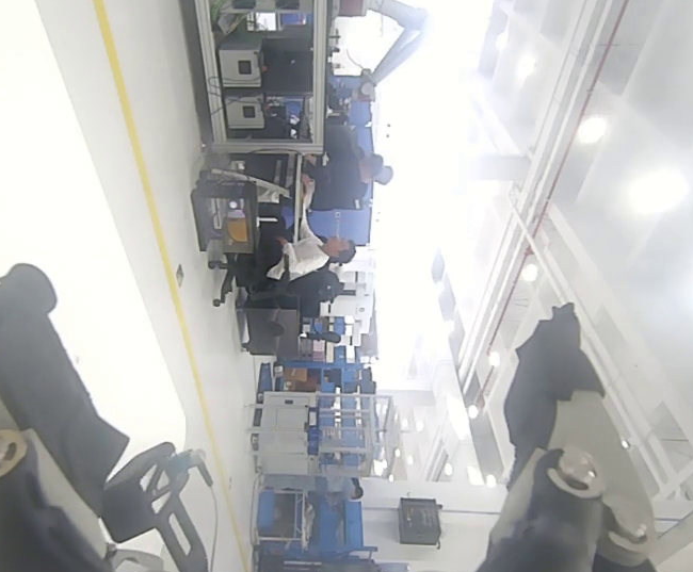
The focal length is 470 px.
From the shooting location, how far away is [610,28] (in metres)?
6.04

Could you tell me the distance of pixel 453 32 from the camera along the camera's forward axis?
22.583ft

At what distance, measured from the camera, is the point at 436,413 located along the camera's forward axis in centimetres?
802.0

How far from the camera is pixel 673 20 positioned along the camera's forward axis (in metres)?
5.25

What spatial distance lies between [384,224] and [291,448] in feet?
11.55

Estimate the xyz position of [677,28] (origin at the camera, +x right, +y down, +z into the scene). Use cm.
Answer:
(327.3, -256.9, 520.2)

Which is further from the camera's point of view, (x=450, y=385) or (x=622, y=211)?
(x=450, y=385)

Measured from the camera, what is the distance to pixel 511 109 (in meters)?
7.29

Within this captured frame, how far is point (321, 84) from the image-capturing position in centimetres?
342.2

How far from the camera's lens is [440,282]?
8086mm

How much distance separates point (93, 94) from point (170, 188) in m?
0.94

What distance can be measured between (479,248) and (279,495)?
4.97 m

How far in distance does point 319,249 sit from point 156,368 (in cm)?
322.2

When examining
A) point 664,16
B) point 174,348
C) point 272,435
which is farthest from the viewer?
point 272,435

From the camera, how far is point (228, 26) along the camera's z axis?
3094mm

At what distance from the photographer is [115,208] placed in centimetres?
208.7

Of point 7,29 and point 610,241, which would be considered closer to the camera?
point 7,29

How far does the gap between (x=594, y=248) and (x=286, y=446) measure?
15.726 ft

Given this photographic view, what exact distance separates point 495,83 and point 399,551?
6.98m

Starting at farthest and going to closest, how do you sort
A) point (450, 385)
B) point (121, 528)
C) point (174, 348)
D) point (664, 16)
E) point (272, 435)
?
point (450, 385) → point (272, 435) → point (664, 16) → point (174, 348) → point (121, 528)

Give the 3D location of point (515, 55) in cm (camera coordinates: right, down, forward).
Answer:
(230.3, -319.5, 701.6)

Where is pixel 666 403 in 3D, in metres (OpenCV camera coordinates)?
(3.218, 1.212, 5.127)

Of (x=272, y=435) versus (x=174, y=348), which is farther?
(x=272, y=435)
